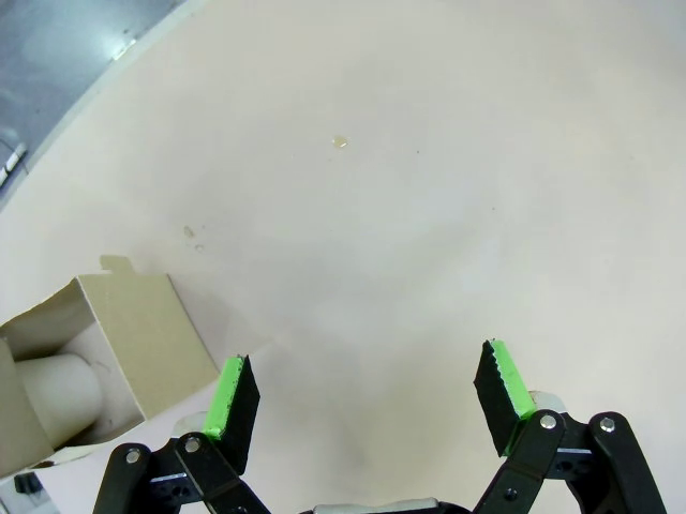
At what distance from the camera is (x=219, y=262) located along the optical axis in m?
0.250

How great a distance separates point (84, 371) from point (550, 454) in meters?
0.313

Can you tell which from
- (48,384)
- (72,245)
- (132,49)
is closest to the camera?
(48,384)

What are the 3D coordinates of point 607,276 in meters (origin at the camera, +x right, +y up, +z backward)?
(0.173, -0.009, -0.215)

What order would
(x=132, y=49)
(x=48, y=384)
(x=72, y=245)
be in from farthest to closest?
(x=132, y=49), (x=72, y=245), (x=48, y=384)

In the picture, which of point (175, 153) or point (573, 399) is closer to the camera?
point (573, 399)

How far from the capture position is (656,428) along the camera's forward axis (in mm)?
201

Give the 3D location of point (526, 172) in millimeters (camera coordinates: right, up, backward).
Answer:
(118, 57, -226)

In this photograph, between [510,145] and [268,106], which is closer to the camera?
[510,145]

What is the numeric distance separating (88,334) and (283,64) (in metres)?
0.257

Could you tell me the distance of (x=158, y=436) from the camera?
25.0 cm

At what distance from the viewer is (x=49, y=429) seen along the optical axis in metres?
0.191

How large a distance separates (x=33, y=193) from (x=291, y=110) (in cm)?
26.2

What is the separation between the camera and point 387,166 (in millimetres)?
238

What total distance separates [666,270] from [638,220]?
4.3 cm

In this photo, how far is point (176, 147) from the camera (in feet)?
0.853

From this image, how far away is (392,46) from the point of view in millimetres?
242

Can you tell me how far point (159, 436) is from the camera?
0.250 meters

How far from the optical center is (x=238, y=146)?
0.253 meters

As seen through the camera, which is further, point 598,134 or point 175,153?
point 175,153

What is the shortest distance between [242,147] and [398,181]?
0.108m

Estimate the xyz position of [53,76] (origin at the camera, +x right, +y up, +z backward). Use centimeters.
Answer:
(-137.9, 88.6, -132.8)

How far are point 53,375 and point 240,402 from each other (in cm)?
20.8
